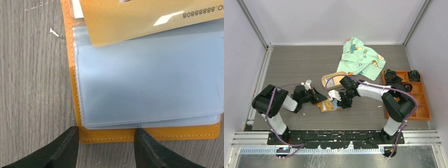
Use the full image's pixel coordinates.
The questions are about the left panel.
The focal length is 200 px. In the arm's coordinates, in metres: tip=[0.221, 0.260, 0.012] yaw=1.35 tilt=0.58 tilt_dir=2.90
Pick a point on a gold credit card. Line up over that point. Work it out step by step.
Gold credit card: at (147, 16)
Spot straight below the gripper: (105, 131)
Gap right in the picture ≈ 0.024 m
Gap up in the picture ≈ 0.076 m
Picture right, in the arm's axes = (cos(yaw), sin(yaw)) = (cos(1.35), sin(1.35)) = (0.219, 0.976)
Picture up, in the arm's axes = (-sin(yaw), cos(yaw)) = (-0.976, 0.219)
Move = gap right × picture right + gap up × picture up = 0.024 × (0.219, 0.976) + 0.076 × (-0.976, 0.219) = (-0.069, 0.040) m
Goal = tip + move = (0.221, 0.260) + (-0.069, 0.040) = (0.152, 0.300) m
Length of the move = √((-0.069)² + 0.040²) = 0.080 m
Lined up already (within 0.02 m)? 0.080 ≥ 0.02, so no
